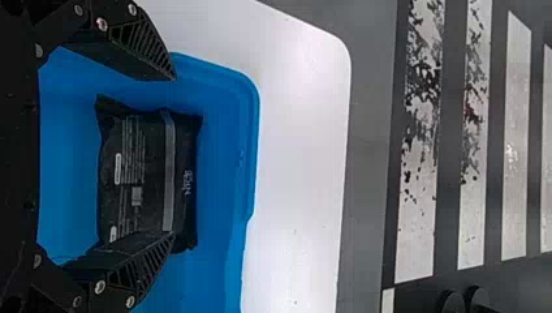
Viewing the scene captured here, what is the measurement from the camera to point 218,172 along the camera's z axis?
0.26 m

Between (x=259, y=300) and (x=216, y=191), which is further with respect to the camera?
(x=259, y=300)

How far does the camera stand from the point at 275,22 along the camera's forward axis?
1.137ft

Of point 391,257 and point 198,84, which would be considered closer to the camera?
point 198,84

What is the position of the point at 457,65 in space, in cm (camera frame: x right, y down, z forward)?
(134.6, -66.6, 207.3)

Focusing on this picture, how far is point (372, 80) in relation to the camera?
1.57m

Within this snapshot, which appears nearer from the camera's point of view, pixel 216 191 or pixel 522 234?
pixel 216 191

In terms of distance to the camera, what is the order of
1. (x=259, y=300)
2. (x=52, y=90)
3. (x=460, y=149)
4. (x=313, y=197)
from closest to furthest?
(x=52, y=90)
(x=259, y=300)
(x=313, y=197)
(x=460, y=149)

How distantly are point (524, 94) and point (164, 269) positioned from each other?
143.09 inches

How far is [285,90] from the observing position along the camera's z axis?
35.0cm

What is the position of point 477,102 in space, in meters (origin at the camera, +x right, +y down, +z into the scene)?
(1.604, -0.424, 2.229)

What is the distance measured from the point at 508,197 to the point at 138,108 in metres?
3.21

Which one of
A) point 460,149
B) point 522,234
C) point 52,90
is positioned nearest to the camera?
point 52,90

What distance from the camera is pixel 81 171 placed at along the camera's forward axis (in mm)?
233

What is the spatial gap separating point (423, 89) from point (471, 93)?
26.03 inches

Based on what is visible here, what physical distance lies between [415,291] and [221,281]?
193.9cm

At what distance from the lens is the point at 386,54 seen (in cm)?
164.1

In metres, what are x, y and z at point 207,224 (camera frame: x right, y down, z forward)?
(-0.063, 0.064, 0.260)

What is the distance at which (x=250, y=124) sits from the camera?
0.24 metres

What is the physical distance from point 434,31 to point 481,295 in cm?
201.6

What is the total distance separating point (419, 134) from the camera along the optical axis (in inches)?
70.99

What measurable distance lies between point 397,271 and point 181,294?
1.71 metres

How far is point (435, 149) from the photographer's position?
1897 millimetres
